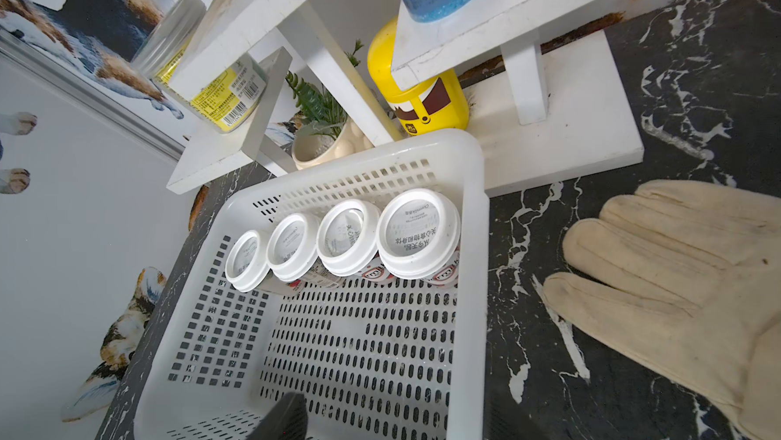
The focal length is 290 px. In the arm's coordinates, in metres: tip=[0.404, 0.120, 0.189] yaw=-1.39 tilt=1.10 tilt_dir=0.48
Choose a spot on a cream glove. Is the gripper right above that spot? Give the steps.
Cream glove: pixel (694, 290)
Where the gripper would land: (466, 416)
Offset right in the image ≈ 0.131 m
Offset up in the image ≈ 0.068 m
Image right, in the arm's axes = (cos(yaw), sin(yaw)) = (cos(-1.39), sin(-1.39)) = (0.180, -0.984)
Image up, in the arm's axes = (-sin(yaw), cos(yaw)) = (0.984, 0.180)
Move = offset right × image right + offset up × image up = 0.131 × (0.180, -0.984) + 0.068 × (0.984, 0.180) = (0.090, -0.117) m
New position = tip + move = (0.404, 0.120) + (0.090, -0.117) = (0.494, 0.003) m
Length of the move = √(0.090² + (-0.117)²) = 0.148 m
Lined up (within 0.02 m)? 0.148 ≥ 0.02, so no
